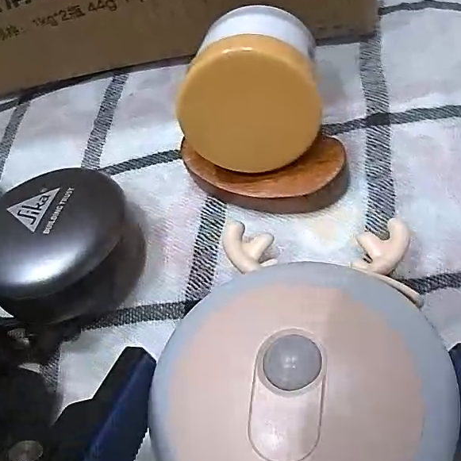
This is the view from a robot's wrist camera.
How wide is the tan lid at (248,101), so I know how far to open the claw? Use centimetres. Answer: 3.9
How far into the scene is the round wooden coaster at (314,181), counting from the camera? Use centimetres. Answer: 13.9
